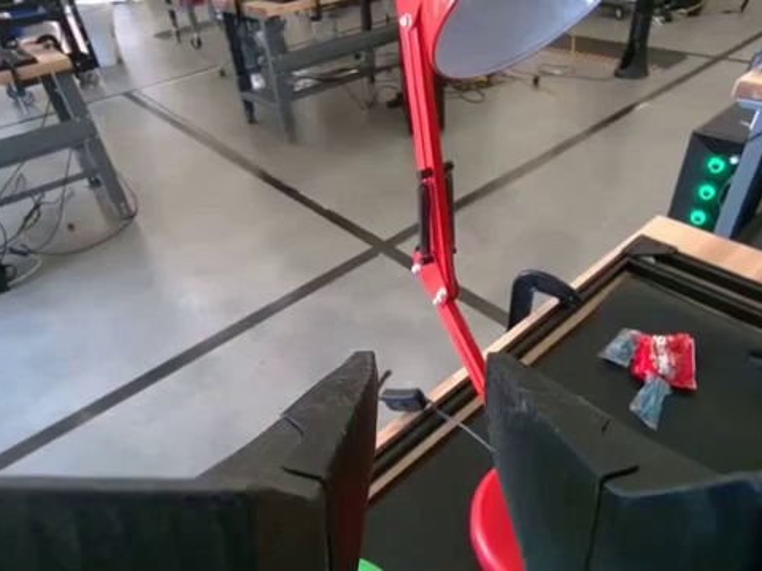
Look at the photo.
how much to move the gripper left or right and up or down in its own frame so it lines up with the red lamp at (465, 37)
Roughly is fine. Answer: 31 millimeters to the right, 90 millimeters up
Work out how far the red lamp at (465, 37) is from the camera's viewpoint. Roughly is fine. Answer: 279 millimeters
